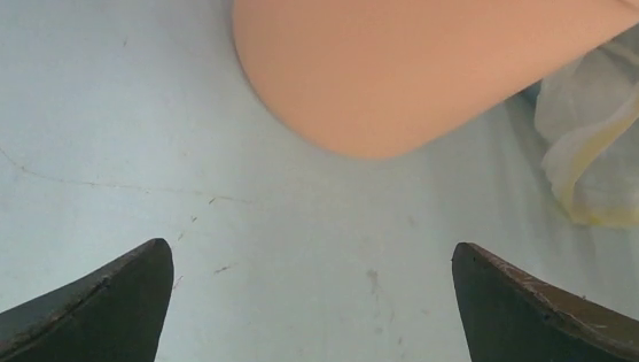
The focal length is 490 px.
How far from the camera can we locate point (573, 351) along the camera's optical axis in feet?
0.26

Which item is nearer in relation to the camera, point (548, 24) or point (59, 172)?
point (548, 24)

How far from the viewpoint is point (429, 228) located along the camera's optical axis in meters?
0.43

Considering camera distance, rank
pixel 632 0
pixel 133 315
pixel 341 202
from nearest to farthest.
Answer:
pixel 133 315, pixel 632 0, pixel 341 202

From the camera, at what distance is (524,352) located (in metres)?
0.10

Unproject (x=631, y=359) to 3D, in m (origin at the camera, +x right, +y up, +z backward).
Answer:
(0.042, -0.024, -0.065)

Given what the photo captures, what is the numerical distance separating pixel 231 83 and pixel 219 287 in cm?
15.7

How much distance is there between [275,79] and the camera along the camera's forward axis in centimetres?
35.4

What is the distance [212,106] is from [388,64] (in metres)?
0.13

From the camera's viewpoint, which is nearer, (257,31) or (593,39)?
(593,39)

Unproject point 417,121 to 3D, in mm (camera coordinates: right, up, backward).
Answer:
(68, 41, -346)

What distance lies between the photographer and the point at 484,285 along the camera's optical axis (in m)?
0.12

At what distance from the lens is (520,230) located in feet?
1.65

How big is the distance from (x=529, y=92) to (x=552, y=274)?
0.725 feet

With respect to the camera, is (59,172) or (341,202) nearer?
(59,172)

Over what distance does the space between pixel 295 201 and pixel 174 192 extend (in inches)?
3.56

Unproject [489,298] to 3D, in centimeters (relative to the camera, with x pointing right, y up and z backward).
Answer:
(4.1, -2.8, -11.8)

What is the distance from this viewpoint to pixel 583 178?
51.9 cm

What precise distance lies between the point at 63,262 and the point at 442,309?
285 mm

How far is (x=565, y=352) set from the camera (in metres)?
0.08

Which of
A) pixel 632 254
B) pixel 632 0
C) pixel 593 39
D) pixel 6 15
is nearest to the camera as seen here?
pixel 632 0

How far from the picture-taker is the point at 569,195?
513 mm

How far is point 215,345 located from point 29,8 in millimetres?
243
